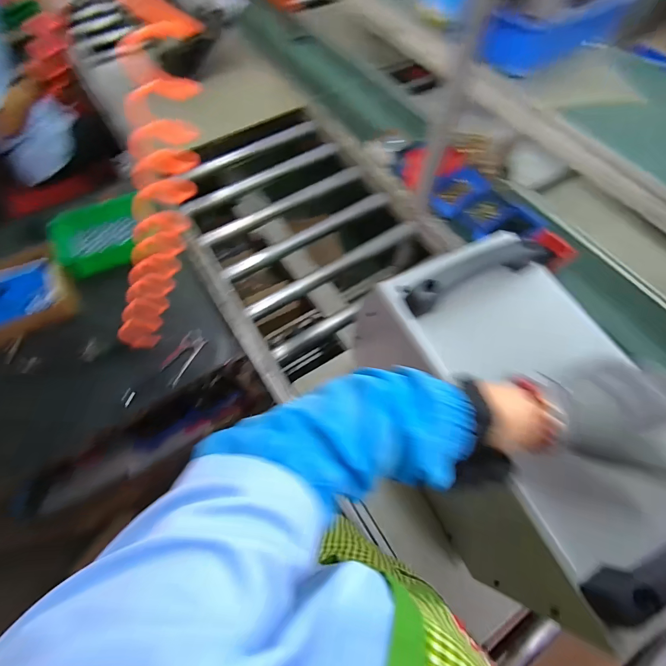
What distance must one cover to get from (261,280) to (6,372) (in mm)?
867

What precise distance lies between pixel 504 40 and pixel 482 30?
49 mm

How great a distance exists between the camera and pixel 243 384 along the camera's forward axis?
3.007ft

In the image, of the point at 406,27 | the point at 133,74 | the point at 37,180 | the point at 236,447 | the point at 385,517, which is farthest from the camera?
the point at 37,180

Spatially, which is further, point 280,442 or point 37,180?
point 37,180

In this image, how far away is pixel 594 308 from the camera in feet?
3.19

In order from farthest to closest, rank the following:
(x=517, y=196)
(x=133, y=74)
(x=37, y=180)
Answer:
(x=37, y=180) → (x=133, y=74) → (x=517, y=196)

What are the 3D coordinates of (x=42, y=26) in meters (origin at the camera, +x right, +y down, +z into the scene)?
(-0.903, -0.951, 1.060)

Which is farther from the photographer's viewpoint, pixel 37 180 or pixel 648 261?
pixel 37 180

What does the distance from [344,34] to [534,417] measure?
164.1cm

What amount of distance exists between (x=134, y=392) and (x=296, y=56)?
1.56 meters

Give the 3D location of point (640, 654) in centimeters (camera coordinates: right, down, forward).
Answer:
(54.5, 57.1, 60.6)

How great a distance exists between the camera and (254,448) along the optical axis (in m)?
0.24

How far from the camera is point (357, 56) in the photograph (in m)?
1.39

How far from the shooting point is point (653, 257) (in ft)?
3.56

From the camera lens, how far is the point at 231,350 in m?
0.89

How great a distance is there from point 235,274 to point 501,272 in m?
0.70

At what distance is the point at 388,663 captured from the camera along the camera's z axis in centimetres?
18.6

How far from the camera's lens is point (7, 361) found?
798mm

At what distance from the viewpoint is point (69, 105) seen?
1469 mm

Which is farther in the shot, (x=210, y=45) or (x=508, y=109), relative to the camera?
(x=210, y=45)

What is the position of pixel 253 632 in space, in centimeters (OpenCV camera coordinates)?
(-3.7, 14.1, 16.1)

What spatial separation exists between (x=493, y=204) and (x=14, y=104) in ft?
5.74
